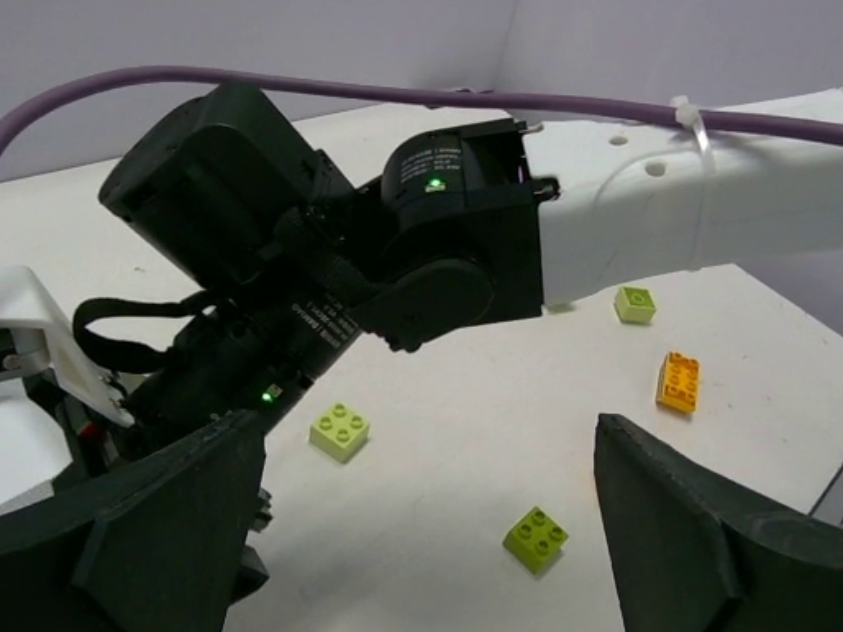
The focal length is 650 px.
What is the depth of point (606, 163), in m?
0.244
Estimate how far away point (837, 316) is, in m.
0.783
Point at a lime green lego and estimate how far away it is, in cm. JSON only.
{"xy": [535, 537], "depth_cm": 44.7}
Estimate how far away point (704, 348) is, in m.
0.662
